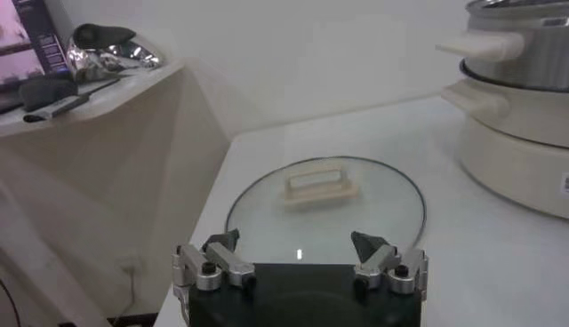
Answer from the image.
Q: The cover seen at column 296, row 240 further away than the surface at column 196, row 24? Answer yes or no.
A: No.
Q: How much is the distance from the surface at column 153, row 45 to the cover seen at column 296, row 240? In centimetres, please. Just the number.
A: 56
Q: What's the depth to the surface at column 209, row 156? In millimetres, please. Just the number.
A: 803
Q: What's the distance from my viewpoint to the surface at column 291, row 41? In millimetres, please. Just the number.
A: 652
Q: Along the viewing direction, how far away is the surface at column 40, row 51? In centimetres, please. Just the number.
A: 65
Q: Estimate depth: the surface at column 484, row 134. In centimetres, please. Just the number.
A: 36
